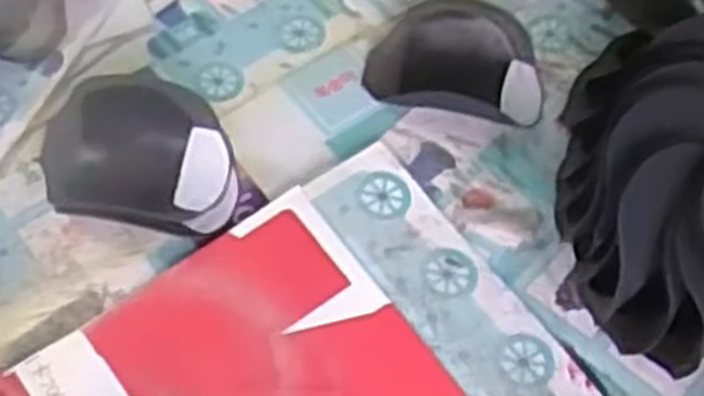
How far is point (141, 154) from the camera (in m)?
0.719
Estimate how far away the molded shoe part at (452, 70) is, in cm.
80.7
